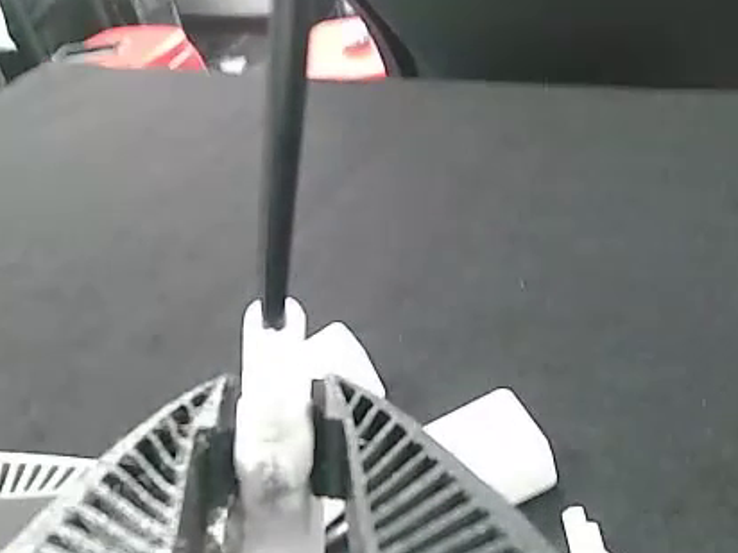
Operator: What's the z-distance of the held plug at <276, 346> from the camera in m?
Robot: 0.122 m
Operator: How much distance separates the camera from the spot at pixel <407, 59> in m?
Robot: 0.638 m
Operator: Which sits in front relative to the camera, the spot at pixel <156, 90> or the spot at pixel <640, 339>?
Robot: The spot at pixel <640, 339>
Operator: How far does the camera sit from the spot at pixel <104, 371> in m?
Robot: 0.378 m
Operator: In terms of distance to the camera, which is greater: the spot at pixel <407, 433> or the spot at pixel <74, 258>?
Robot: The spot at pixel <74, 258>
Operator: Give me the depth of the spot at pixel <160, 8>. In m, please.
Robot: 2.524 m
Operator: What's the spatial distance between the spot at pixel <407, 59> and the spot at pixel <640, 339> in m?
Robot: 0.386 m
